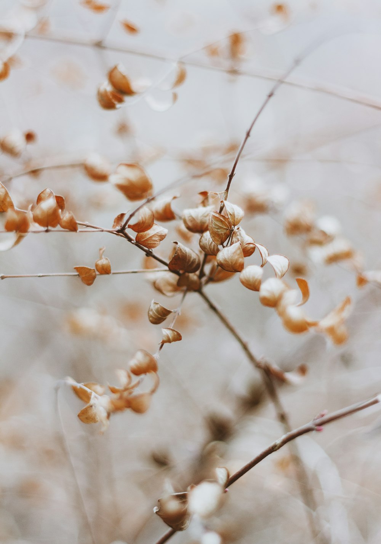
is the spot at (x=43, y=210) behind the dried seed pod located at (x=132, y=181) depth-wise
no
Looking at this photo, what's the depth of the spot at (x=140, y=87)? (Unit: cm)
Roughly 20.3 centimeters.
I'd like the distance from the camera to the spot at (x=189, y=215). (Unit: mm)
I'd say 183 millimeters.
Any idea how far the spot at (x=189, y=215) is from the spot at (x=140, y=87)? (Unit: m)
About 0.062 meters apart.
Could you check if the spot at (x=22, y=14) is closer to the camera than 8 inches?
no
